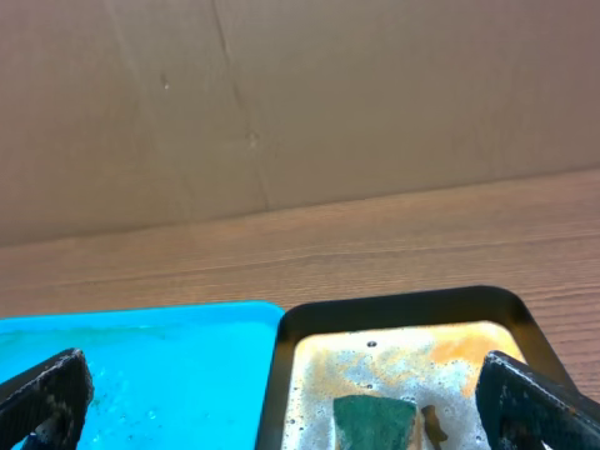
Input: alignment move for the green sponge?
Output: 5.8 centimeters to the right, 14.3 centimeters down.
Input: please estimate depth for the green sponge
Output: 25.0 centimeters.
